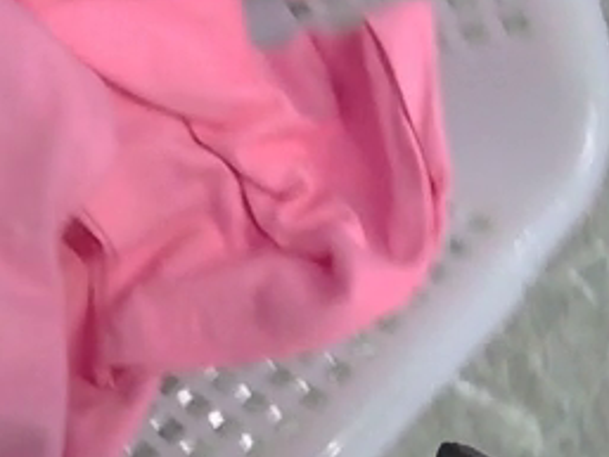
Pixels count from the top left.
Point (287, 273) appears at a camera distance of 27 centimetres.
From the look of it, point (508, 439) is 44 centimetres from the camera.
Point (235, 34) sits 30 centimetres from the camera.
From where the picture was taken, point (425, 50) is about 28 centimetres away.
Going straight from point (287, 273) to point (555, 88) covers 9 centimetres.
The range from the camera to point (138, 41) is 27 centimetres.
Measured from the camera, point (555, 88) is 28 centimetres away.
